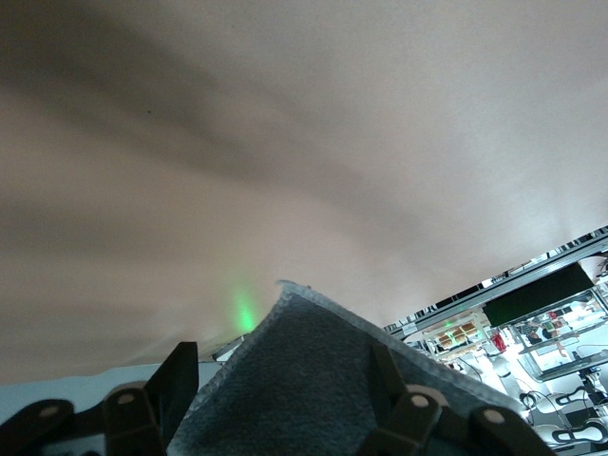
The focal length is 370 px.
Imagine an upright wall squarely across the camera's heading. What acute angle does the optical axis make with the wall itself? 64 deg
